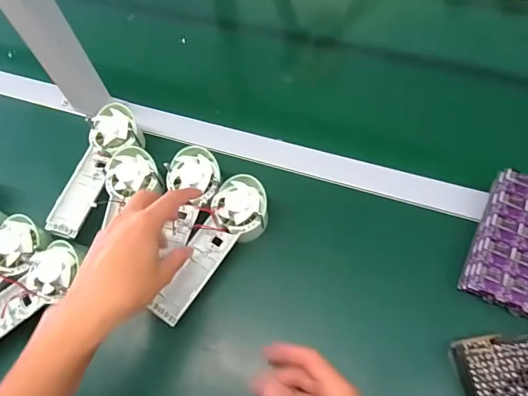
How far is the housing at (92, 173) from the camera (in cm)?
50.4
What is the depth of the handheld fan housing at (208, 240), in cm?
44.1
